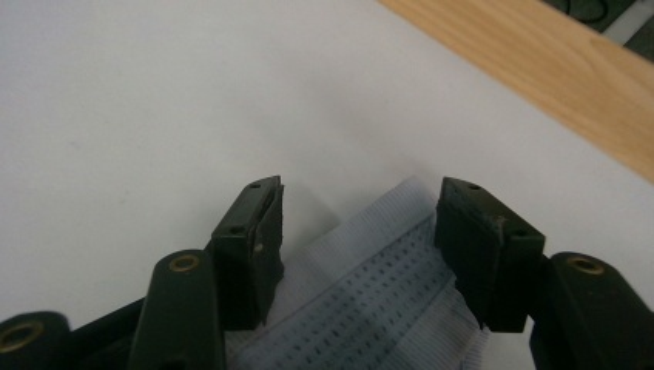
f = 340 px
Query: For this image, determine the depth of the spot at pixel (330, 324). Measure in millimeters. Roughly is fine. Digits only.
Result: 82
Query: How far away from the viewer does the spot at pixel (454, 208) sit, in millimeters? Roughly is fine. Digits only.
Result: 88
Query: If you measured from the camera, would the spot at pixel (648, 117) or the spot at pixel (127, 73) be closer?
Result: spot at pixel (127, 73)
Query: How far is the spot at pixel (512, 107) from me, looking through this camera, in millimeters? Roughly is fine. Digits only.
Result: 148
